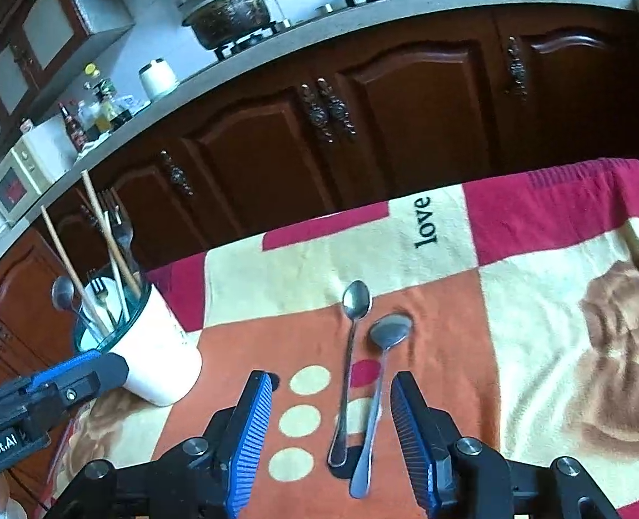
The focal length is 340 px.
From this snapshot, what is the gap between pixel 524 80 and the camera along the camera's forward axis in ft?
1.835

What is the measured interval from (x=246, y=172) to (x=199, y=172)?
0.129 meters

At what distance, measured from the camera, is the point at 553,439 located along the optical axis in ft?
0.569

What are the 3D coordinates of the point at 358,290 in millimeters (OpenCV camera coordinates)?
(41, 33, 355)

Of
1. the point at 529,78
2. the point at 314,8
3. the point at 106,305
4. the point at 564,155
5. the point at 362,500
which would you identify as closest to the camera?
the point at 362,500

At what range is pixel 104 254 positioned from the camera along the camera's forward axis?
105.3 cm

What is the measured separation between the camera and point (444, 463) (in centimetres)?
6.7

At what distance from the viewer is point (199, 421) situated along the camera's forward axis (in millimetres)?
313

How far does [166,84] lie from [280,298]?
812 mm

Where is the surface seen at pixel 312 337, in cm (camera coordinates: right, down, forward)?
(-0.7, 7.9, 34.4)

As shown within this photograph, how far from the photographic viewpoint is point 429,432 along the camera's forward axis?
79 mm

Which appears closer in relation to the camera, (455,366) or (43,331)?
(455,366)

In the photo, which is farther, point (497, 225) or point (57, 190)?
point (57, 190)

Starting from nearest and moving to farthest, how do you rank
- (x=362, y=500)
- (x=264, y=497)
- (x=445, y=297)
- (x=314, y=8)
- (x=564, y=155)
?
(x=362, y=500) < (x=264, y=497) < (x=445, y=297) < (x=564, y=155) < (x=314, y=8)

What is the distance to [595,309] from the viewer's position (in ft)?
0.753

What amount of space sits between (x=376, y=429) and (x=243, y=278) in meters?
0.256

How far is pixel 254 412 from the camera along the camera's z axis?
9.4 centimetres

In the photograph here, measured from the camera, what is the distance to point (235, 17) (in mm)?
706

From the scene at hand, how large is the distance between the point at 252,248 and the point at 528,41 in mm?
681

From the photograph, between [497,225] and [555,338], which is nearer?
[555,338]

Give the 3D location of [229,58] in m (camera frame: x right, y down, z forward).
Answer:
(-0.191, -0.434, 0.623)

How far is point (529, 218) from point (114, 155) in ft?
3.151

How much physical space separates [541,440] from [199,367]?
0.357 metres
